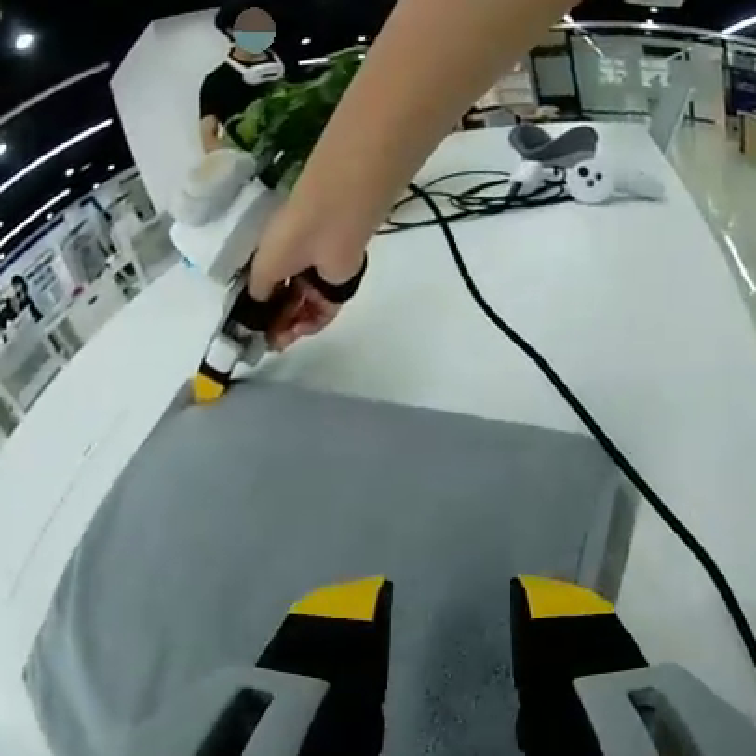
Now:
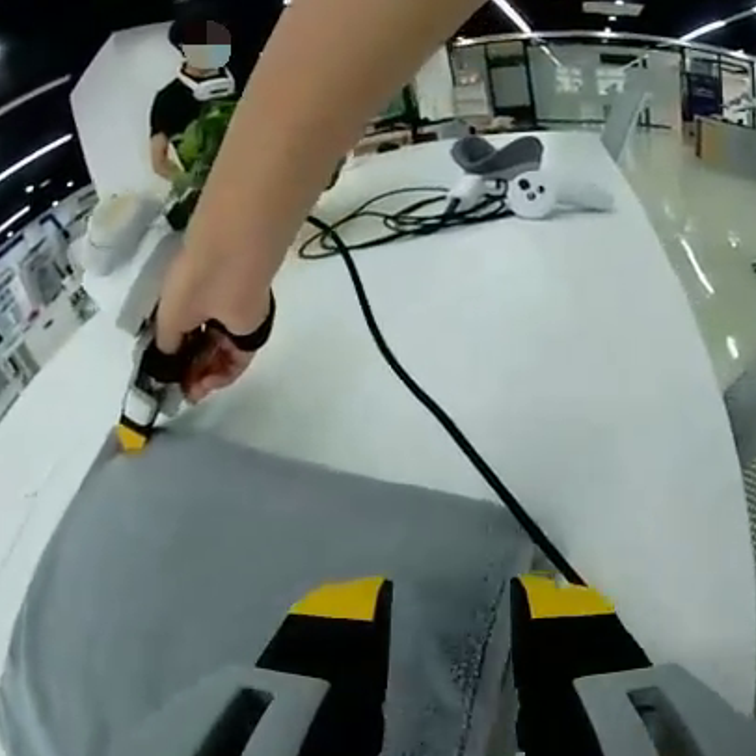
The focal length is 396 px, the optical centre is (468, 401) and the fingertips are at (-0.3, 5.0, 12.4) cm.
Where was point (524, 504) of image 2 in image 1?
[612, 440]
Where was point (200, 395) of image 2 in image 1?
[287, 343]
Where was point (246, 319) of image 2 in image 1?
[345, 267]
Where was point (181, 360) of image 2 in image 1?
[272, 307]
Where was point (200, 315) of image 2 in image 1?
[300, 263]
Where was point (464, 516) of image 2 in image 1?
[554, 452]
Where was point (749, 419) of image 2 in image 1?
out of view
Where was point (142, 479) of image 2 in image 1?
[217, 428]
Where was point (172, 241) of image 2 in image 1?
[269, 196]
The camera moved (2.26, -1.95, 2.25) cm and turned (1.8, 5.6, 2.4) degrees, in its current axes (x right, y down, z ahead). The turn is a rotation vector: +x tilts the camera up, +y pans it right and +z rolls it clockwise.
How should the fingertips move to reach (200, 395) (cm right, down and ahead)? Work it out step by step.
Same point in image 1: (287, 343)
Lens distortion: too large to triangulate
Depth ≈ 22.3 cm
Right of the camera ≈ -18.2 cm
Down from the camera ≈ -0.4 cm
Offset = (right, down, depth) − fingertips = (-18.2, -0.4, 22.3) − (-0.3, 5.0, 12.4) = (-17.9, -5.4, 9.9) cm
Between the fingers? no
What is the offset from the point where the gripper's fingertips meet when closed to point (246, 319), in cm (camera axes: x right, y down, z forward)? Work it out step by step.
Same point in image 1: (345, 267)
Lens distortion: too large to triangulate
Depth ≈ 18.5 cm
Right of the camera ≈ -11.9 cm
Down from the camera ≈ -4.4 cm
Offset = (right, down, depth) − fingertips = (-11.9, -4.4, 18.5) − (-0.3, 5.0, 12.4) = (-11.6, -9.4, 6.1) cm
Between the fingers? no
